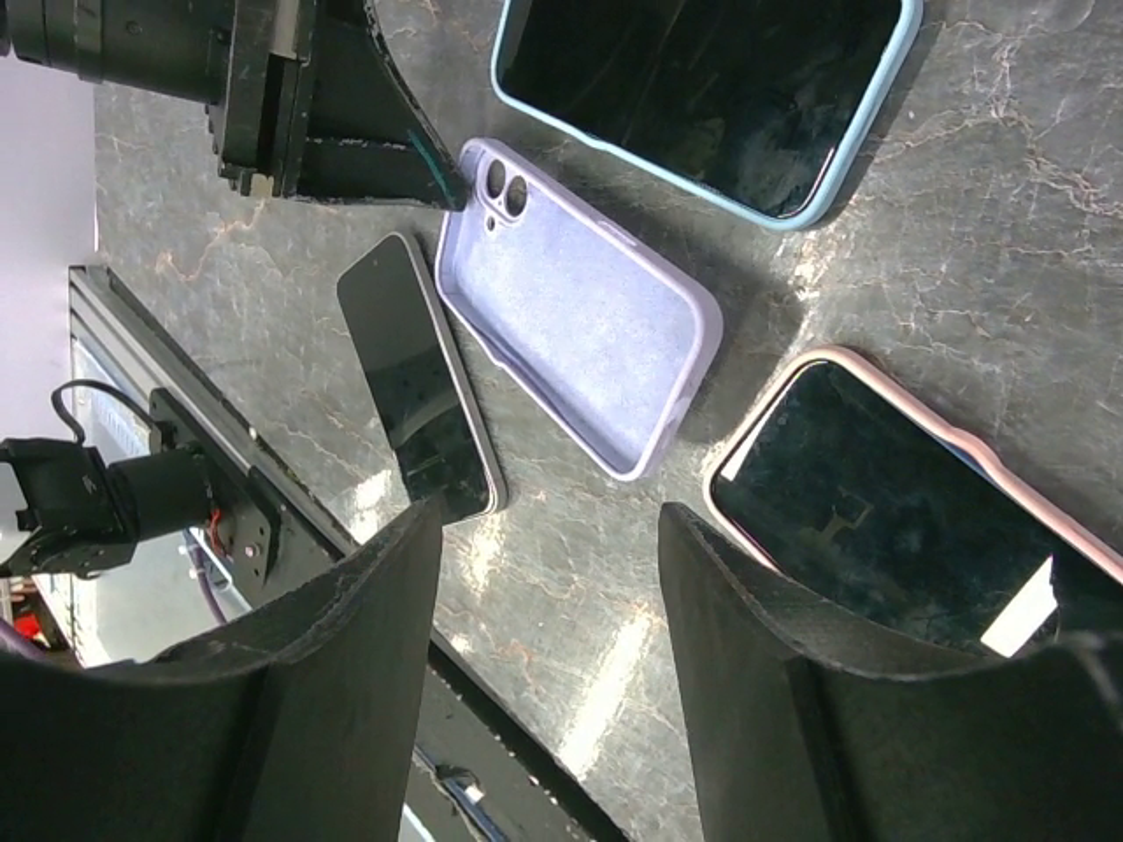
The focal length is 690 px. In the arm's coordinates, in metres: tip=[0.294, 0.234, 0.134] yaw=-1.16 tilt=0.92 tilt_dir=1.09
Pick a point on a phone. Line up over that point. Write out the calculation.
Phone: at (844, 483)
Where the gripper would land: (759, 434)
Gap right in the image ≈ 0.030 m
Gap up in the image ≈ -0.012 m
Image right, in the arm's axes = (cos(yaw), sin(yaw)) = (cos(-1.16), sin(-1.16)) = (0.399, -0.917)
Image up, in the arm's axes = (-sin(yaw), cos(yaw)) = (0.917, 0.399)
Move = gap right × image right + gap up × image up = 0.030 × (0.399, -0.917) + (-0.012) × (0.917, 0.399) = (0.001, -0.032) m
Goal = tip + move = (0.294, 0.234) + (0.001, -0.032) = (0.295, 0.202) m
Distance to move = √(0.001² + (-0.032)²) = 0.032 m
Lined up to begin with (within 0.02 m)? 0.032 ≥ 0.02, so no
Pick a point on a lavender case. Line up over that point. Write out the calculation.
Lavender case: at (606, 334)
Where the gripper would land: (759, 434)
Gap right in the image ≈ -0.066 m
Gap up in the image ≈ 0.031 m
Image right, in the arm's axes = (cos(yaw), sin(yaw)) = (cos(-1.16), sin(-1.16)) = (0.399, -0.917)
Image up, in the arm's axes = (-sin(yaw), cos(yaw)) = (0.917, 0.399)
Move = gap right × image right + gap up × image up = -0.066 × (0.399, -0.917) + 0.031 × (0.917, 0.399) = (0.002, 0.073) m
Goal = tip + move = (0.294, 0.234) + (0.002, 0.073) = (0.296, 0.307) m
Distance to move = √(0.002² + 0.073²) = 0.073 m
Lined up to begin with (within 0.02 m)? 0.073 ≥ 0.02, so no
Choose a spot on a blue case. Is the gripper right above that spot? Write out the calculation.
Blue case: at (864, 118)
Where the gripper would land: (759, 434)
Gap right in the image ≈ 0.028 m
Gap up in the image ≈ 0.097 m
Image right, in the arm's axes = (cos(yaw), sin(yaw)) = (cos(-1.16), sin(-1.16)) = (0.399, -0.917)
Image up, in the arm's axes = (-sin(yaw), cos(yaw)) = (0.917, 0.399)
Move = gap right × image right + gap up × image up = 0.028 × (0.399, -0.917) + 0.097 × (0.917, 0.399) = (0.100, 0.013) m
Goal = tip + move = (0.294, 0.234) + (0.100, 0.013) = (0.394, 0.247) m
Distance to move = √(0.100² + 0.013²) = 0.101 m
Lined up (within 0.02 m)? 0.101 ≥ 0.02, so no
